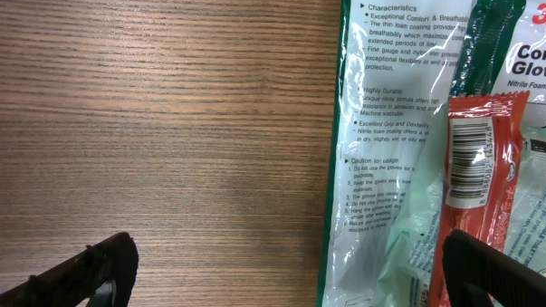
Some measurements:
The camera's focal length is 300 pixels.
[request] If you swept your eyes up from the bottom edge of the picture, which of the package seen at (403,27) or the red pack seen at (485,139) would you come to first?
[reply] the red pack
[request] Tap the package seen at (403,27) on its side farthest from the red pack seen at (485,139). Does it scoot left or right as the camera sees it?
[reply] right
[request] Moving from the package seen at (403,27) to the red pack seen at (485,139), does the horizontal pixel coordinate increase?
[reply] yes
